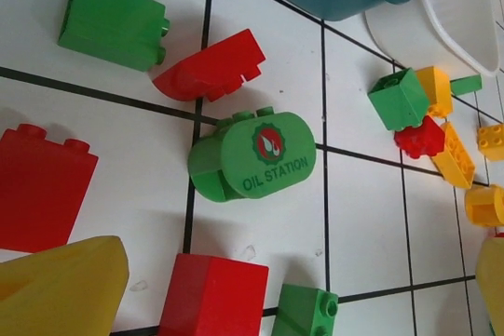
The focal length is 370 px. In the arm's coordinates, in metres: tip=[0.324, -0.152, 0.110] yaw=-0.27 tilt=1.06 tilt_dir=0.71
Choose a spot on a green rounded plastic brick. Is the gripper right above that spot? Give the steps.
Green rounded plastic brick: pixel (253, 154)
Going straight down, the gripper lands at: (140, 254)
Error right in the picture ~ 0.034 m
Error up in the picture ~ 0.045 m
Picture right, in the arm's axes = (cos(yaw), sin(yaw)) = (cos(-0.27), sin(-0.27)) = (0.964, -0.267)
Picture up, in the arm's axes = (-sin(yaw), cos(yaw)) = (0.267, 0.964)
Move = error right * picture right + error up * picture up = 0.034 * (0.964, -0.267) + 0.045 * (0.267, 0.964) = (0.045, 0.034) m
New position = tip + move = (0.324, -0.152) + (0.045, 0.034) = (0.369, -0.118) m
Distance to move = sqrt(0.045**2 + 0.034**2) = 0.056 m
Lined up (within 0.02 m)? 0.056 >= 0.02, so no
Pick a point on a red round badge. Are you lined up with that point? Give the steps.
Red round badge: pixel (269, 143)
Going straight down, the gripper lands at: (140, 254)
Error right in the picture ~ 0.044 m
Error up in the picture ~ 0.053 m
Picture right, in the arm's axes = (cos(yaw), sin(yaw)) = (cos(-0.27), sin(-0.27)) = (0.964, -0.267)
Picture up, in the arm's axes = (-sin(yaw), cos(yaw)) = (0.267, 0.964)
Move = error right * picture right + error up * picture up = 0.044 * (0.964, -0.267) + 0.053 * (0.267, 0.964) = (0.057, 0.039) m
New position = tip + move = (0.324, -0.152) + (0.057, 0.039) = (0.381, -0.113) m
Distance to move = sqrt(0.057**2 + 0.039**2) = 0.069 m
Lined up (within 0.02 m)? 0.069 >= 0.02, so no
